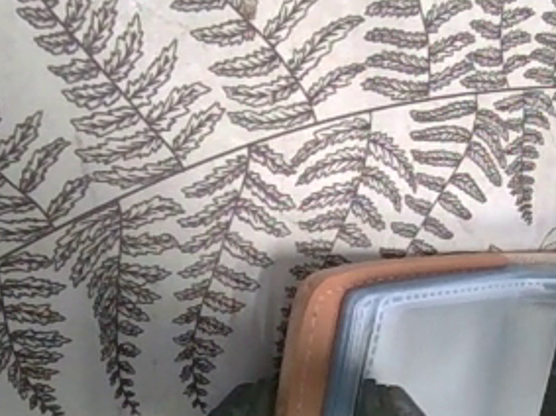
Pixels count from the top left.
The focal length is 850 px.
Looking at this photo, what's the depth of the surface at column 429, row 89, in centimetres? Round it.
15

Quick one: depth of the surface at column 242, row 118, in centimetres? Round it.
13

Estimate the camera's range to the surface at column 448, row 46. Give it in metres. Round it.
0.15

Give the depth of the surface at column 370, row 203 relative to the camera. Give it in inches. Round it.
6

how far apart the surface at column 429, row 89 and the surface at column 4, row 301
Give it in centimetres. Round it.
8

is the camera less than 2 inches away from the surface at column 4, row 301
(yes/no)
No

